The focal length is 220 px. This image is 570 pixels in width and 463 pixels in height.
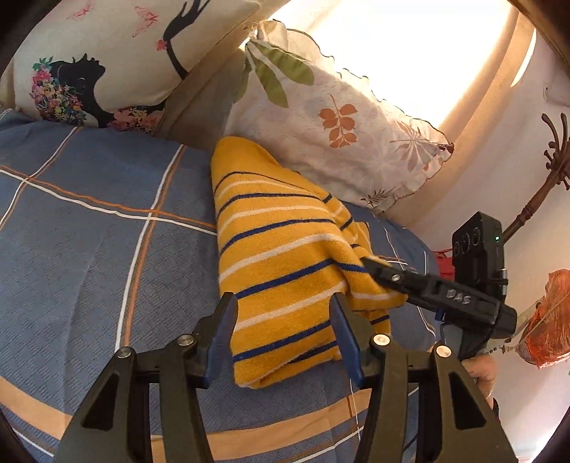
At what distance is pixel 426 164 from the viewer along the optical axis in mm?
405

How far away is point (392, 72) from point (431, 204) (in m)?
0.431

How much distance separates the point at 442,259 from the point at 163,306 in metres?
0.917

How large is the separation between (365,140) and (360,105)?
0.065 meters

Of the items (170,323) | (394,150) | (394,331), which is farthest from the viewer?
(394,150)

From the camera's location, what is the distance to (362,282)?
166 mm

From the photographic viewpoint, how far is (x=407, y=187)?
46.0cm

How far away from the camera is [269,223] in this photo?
0.602 ft

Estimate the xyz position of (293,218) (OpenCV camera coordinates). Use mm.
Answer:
(8, -18, 190)

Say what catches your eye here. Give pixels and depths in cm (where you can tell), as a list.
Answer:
- coat stand (538, 199)
- orange net bag (549, 321)
- small yellow garment (278, 246): 17.0 cm
- blue checked bedsheet (89, 221)
- leaf-print pillow (338, 121): 30.3 cm

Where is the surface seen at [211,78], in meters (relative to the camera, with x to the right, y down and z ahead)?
(-0.115, -0.255, 0.266)

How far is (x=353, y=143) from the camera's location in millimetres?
336

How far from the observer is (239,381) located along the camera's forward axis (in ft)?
0.374

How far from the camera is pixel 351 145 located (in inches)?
13.31

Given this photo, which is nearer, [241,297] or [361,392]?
[241,297]

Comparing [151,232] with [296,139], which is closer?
[151,232]

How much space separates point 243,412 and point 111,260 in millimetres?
163

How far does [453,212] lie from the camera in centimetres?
59.5
